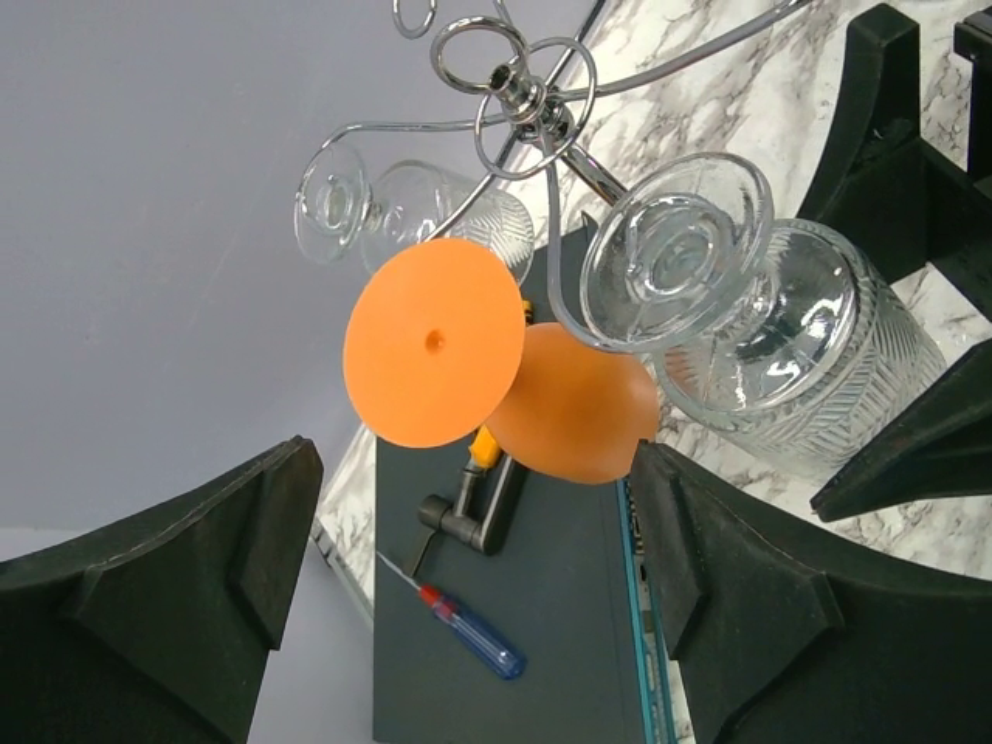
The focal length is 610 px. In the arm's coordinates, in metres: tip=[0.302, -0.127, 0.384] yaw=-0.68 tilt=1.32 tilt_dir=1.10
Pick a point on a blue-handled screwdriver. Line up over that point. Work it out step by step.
Blue-handled screwdriver: at (473, 631)
Where the gripper would land: (809, 554)
Error right in the image ≈ -0.265 m
Error up in the image ≈ -0.049 m
Image right, in the arm's axes = (cos(yaw), sin(yaw)) = (cos(-0.68), sin(-0.68)) = (0.778, -0.629)
Image up, in the arm's axes = (-sin(yaw), cos(yaw)) = (0.629, 0.778)
Move = error right · image right + error up · image up = -0.265 · (0.778, -0.629) + (-0.049) · (0.629, 0.778) = (-0.237, 0.129) m
Goal = tip + move = (0.302, -0.127) + (-0.237, 0.129) = (0.065, 0.002) m
Length of the move = √((-0.237)² + 0.129²) = 0.270 m
Lined up to begin with (within 0.02 m)? 0.270 ≥ 0.02, so no
